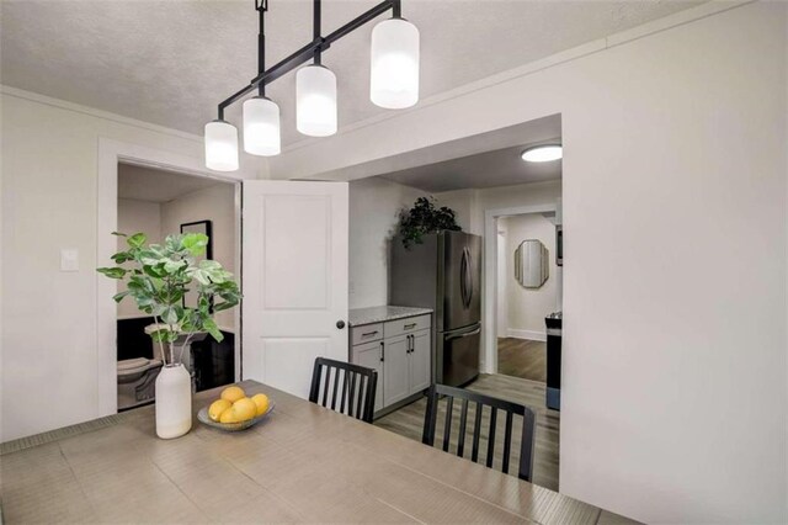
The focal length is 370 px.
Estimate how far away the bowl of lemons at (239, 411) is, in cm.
130.7
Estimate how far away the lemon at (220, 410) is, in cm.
131.4
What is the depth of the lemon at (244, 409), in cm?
128.5
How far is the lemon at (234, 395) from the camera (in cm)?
139.0
